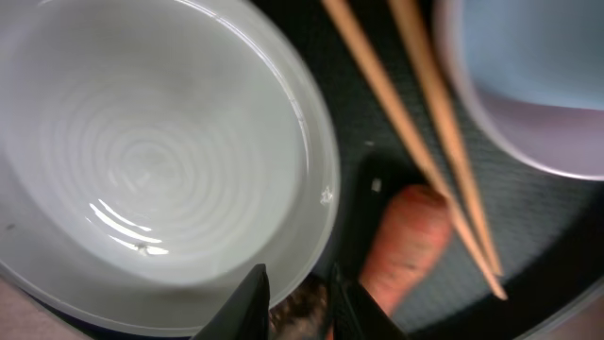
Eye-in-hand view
Forward gap along the tool axis between gripper tips and the white plate near (x=171, y=175), in inches?
Approximately 2.8 inches.
left or right of the gripper, the white plate near (x=171, y=175)?
Left.
